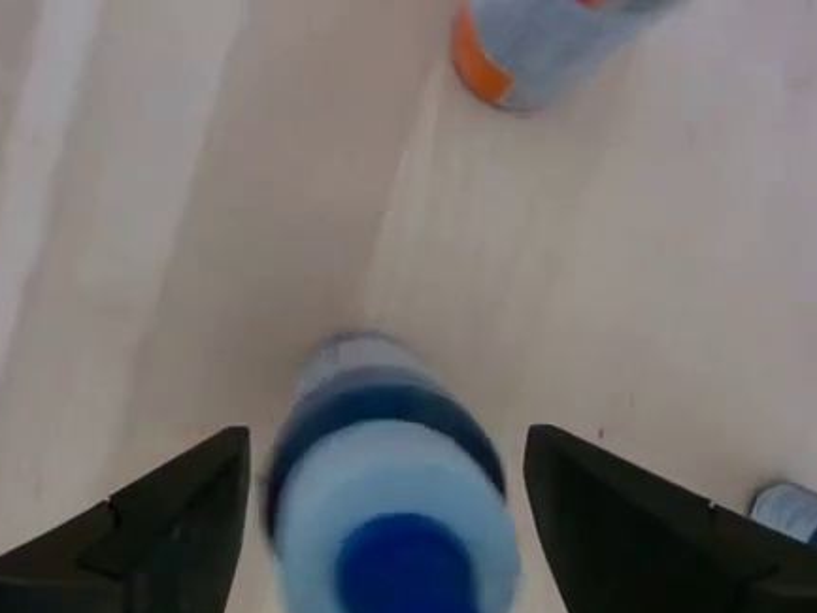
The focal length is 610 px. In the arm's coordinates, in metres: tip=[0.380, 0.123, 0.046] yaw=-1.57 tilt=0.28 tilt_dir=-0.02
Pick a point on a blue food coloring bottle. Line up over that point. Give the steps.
Blue food coloring bottle: pixel (389, 510)
Going straight down, the gripper lands at: (395, 453)
Gap right in the picture ≈ -0.005 m
Gap up in the picture ≈ 0.007 m, ignoring height (the point only appears below the landing spot because of the viewpoint)
Picture right, in the arm's axes = (cos(yaw), sin(yaw)) = (cos(-1.57), sin(-1.57)) = (0.001, -1.000)
Picture up, in the arm's axes = (-sin(yaw), cos(yaw)) = (1.000, 0.001)
Move = gap right × picture right + gap up × picture up = -0.005 × (0.001, -1.000) + 0.007 × (1.000, 0.001) = (0.007, 0.005) m
New position = tip + move = (0.380, 0.123) + (0.007, 0.005) = (0.387, 0.128) m
Length of the move = √(0.007² + 0.005²) = 0.009 m
Already lined up (within 0.02 m)? 0.009 < 0.02, so yes
